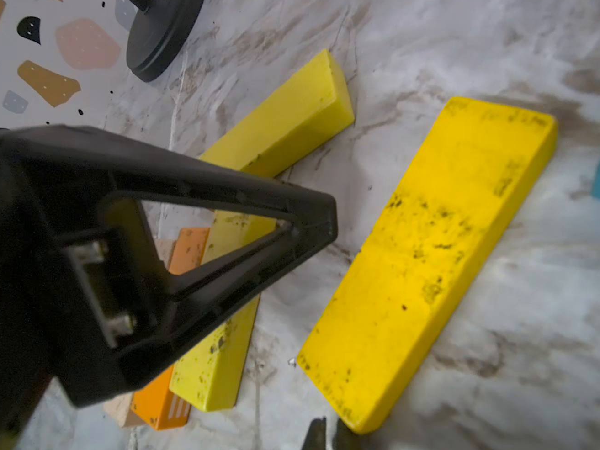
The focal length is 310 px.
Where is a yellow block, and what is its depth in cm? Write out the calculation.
Location: (486, 151)
Endpoints: (329, 401), (513, 107)
Span in the image = √((513 − 329)² + (401 − 107)²) = 347 px
True span ≈ 8.8 cm
Distance from the camera = focal length × true span ÷ span in the image = 310 × 8.8 ÷ 347 = 7.9 cm
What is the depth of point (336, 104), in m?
0.120
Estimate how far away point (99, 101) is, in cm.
41.0
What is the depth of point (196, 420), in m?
0.140
